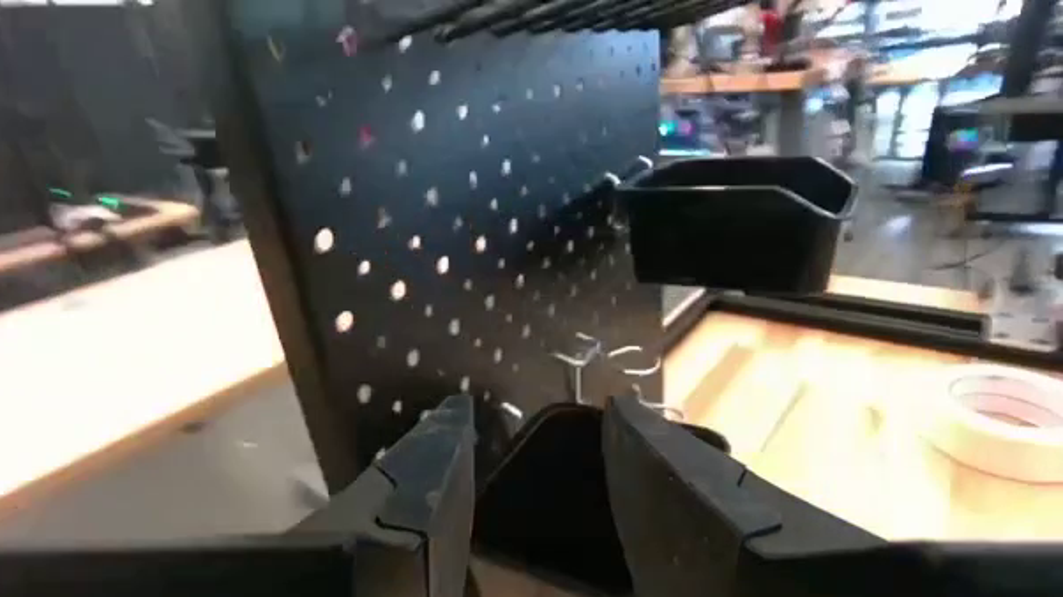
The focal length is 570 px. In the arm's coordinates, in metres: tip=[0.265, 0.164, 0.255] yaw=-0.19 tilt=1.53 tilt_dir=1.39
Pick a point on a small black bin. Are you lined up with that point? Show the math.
Small black bin: at (738, 218)
Where the gripper would land if it went straight down: below the image
Offset right in the image ≈ 0.104 m
Offset up in the image ≈ 0.186 m
Image right, in the arm's axes = (cos(yaw), sin(yaw)) = (cos(-0.19), sin(-0.19)) = (0.982, -0.189)
Image up, in the arm's axes = (-sin(yaw), cos(yaw)) = (0.189, 0.982)
Move = offset right · image right + offset up · image up = 0.104 · (0.982, -0.189) + 0.186 · (0.189, 0.982) = (0.137, 0.163) m
Target = tip + move = (0.265, 0.164) + (0.137, 0.163) = (0.402, 0.327) m
Length of the move = √(0.137² + 0.163²) = 0.213 m
Lined up (within 0.02 m)? 0.213 ≥ 0.02, so no
